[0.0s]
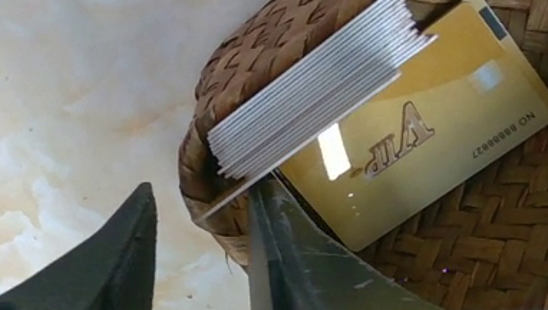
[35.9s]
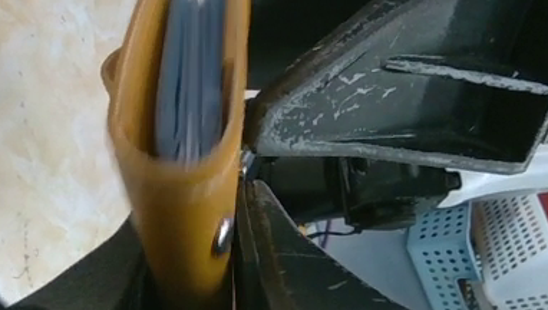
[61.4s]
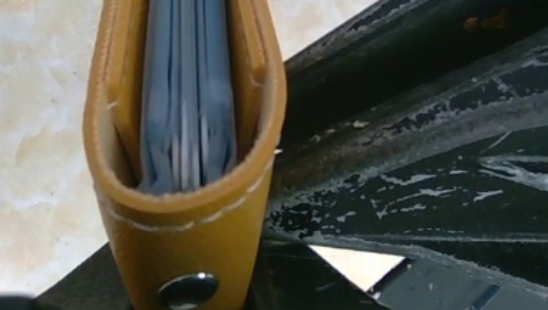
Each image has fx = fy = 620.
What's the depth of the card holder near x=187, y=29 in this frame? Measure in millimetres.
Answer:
74
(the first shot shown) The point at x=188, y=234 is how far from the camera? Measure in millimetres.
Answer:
245
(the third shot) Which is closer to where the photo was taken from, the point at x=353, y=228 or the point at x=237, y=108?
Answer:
point at x=237, y=108
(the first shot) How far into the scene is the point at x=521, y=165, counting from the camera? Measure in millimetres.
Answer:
206
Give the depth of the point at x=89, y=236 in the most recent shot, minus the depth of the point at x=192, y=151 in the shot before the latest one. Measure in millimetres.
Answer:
215
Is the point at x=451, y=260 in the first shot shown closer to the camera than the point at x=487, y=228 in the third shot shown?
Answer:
no
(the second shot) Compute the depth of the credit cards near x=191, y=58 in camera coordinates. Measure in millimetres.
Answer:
96
